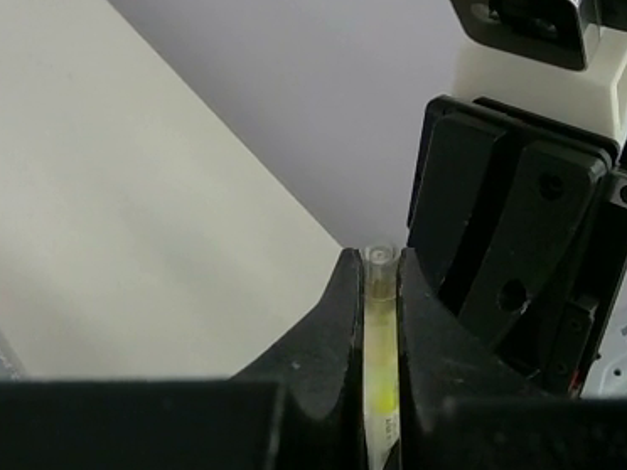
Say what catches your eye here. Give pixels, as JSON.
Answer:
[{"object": "yellow pen", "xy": [380, 357]}]

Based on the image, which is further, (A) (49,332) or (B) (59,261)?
(B) (59,261)

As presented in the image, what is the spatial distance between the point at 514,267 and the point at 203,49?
28.15 inches

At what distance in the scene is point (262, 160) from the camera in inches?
33.37

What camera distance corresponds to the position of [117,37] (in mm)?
728

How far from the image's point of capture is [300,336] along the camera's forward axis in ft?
0.323

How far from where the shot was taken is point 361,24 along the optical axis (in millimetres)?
766

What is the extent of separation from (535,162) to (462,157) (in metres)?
0.022

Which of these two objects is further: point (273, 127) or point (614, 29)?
point (273, 127)

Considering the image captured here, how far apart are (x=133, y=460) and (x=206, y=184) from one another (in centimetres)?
62.8

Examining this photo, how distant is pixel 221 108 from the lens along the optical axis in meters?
0.843

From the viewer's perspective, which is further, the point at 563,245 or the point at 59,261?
the point at 59,261

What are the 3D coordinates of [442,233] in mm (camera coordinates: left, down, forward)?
(-39, -1, 195)

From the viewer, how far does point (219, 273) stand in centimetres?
56.9

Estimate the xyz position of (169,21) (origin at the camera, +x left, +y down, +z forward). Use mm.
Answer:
(179, -268, 830)

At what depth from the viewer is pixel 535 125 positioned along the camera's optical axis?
19.7cm

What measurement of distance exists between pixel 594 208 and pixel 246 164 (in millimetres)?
596

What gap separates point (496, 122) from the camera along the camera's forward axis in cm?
19.3
